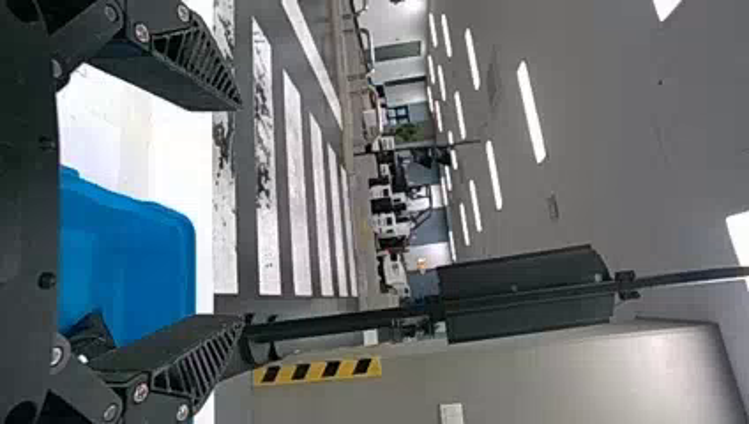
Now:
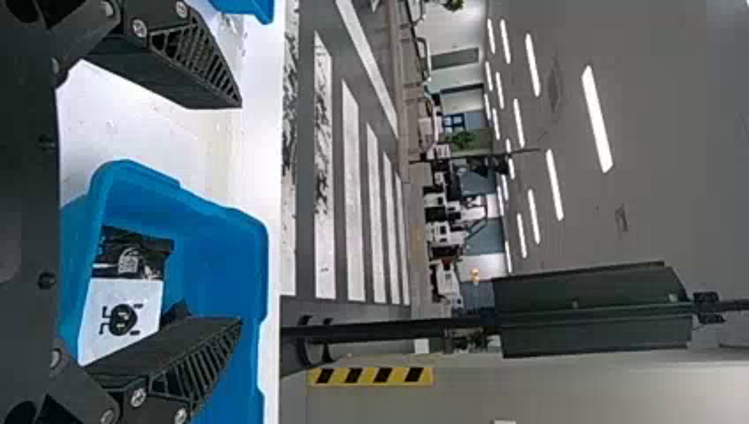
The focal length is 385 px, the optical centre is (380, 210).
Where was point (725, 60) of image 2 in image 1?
[638, 61]
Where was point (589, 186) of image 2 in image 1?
[525, 176]
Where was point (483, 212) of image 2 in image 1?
[427, 203]
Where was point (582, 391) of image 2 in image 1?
[520, 369]
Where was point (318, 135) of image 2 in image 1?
[259, 126]
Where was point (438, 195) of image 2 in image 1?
[384, 187]
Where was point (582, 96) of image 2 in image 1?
[517, 89]
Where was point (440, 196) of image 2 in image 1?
[386, 188]
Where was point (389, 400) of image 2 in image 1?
[339, 393]
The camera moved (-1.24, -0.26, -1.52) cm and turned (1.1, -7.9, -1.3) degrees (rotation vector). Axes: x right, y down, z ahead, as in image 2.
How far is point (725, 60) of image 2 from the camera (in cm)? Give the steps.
Same point in image 1: (638, 61)
Lens distortion: small
With the camera's turn undone = (638, 61) rotated by (-1.1, 7.9, 1.3) degrees = (725, 60)
Disparity in x = 725 − 725 = 0 px, too small to triangulate
Depth ≈ 236.4 cm
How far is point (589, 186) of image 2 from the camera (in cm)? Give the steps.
Same point in image 1: (525, 176)
Lens distortion: small
With the camera's turn undone = (525, 176) rotated by (-1.1, 7.9, 1.3) degrees = (590, 186)
Disparity in x = 590 − 589 = 1 px, too small to triangulate
Depth ≈ 498.5 cm
